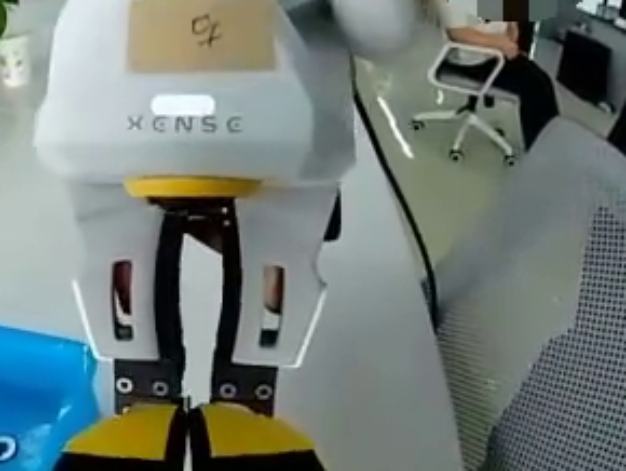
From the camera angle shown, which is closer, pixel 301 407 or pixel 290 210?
pixel 290 210

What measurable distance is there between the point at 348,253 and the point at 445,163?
2068mm

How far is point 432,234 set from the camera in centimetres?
180.6

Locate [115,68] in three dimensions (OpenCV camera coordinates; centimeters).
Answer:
(-3.2, -2.8, 6.7)

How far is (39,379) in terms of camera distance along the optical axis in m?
0.208

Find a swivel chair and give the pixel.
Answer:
(471,93)

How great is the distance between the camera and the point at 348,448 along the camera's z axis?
0.776ft

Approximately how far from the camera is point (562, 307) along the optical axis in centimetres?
25.7

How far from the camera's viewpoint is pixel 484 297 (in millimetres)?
311

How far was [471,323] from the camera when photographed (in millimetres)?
312

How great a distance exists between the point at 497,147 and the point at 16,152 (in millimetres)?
2579

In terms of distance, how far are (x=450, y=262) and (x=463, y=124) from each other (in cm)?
247.7

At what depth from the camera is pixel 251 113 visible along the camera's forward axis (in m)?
0.072

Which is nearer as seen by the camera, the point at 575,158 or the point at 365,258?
the point at 575,158

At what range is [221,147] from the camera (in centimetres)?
7.3

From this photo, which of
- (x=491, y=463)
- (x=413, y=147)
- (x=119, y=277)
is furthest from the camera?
(x=413, y=147)

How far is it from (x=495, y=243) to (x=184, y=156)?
28.7 cm

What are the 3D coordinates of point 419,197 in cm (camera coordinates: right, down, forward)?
(48.2, -15.8, 199.8)
